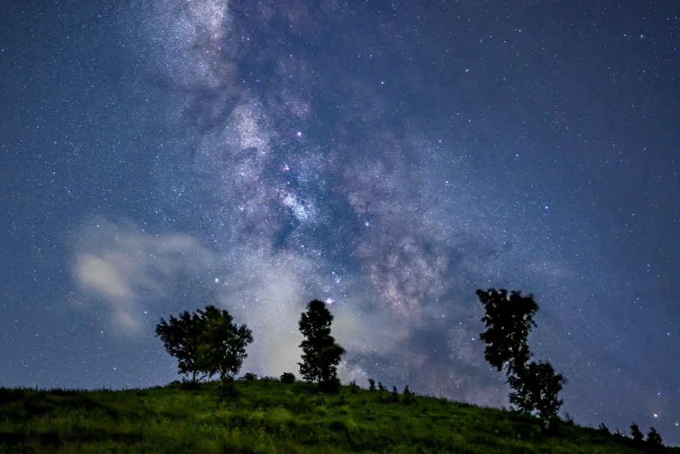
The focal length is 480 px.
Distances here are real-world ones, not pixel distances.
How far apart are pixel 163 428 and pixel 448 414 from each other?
21.6m

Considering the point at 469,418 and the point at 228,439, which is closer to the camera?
the point at 228,439

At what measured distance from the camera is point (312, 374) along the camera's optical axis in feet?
160

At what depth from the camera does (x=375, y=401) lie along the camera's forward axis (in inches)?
1589

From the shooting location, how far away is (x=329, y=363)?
49.0 metres

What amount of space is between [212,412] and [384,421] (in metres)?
11.1

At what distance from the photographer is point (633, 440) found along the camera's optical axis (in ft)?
120

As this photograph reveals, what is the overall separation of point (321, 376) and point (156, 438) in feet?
88.6

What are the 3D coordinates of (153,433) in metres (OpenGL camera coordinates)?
(-8.94, -10.04, -23.69)

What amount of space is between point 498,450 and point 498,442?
206cm

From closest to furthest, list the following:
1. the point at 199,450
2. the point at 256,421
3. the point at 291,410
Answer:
the point at 199,450
the point at 256,421
the point at 291,410

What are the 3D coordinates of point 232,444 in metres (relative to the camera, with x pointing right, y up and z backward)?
(-5.05, -10.35, -23.11)

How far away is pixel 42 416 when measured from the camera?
24398 millimetres

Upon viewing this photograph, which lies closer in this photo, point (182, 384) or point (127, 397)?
point (127, 397)

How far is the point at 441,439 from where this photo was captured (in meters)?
29.2

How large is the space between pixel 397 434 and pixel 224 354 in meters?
22.0

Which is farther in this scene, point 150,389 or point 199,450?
point 150,389

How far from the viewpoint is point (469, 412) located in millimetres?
39400

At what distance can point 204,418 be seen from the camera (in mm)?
28564

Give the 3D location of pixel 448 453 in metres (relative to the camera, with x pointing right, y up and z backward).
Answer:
(5.96, -12.48, -26.45)

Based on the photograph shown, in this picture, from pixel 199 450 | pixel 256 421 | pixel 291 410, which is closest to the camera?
pixel 199 450

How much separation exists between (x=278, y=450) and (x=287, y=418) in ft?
27.3

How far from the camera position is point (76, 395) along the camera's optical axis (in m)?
31.0
